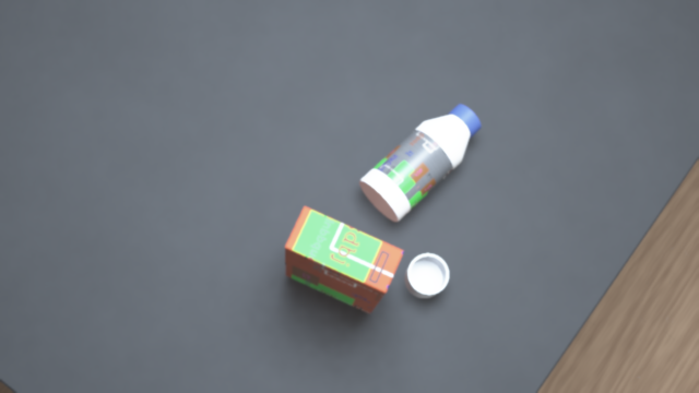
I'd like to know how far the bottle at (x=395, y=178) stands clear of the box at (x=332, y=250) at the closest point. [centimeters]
~4.7 cm

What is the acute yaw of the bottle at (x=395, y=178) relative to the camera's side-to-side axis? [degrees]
~44 deg

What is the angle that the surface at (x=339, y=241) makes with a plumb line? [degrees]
~90 deg

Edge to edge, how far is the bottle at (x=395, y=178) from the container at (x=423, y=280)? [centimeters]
~3.7 cm

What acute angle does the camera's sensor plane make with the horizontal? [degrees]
~14 deg

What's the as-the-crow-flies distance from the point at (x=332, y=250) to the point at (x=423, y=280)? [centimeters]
~15.5 cm

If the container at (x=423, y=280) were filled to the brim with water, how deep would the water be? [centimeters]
~2.3 cm

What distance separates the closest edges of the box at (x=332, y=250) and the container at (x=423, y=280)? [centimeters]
~1.7 cm

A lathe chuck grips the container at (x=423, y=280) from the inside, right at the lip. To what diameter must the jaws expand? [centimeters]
~3.2 cm

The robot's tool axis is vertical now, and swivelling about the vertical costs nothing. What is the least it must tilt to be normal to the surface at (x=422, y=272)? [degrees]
~0 deg

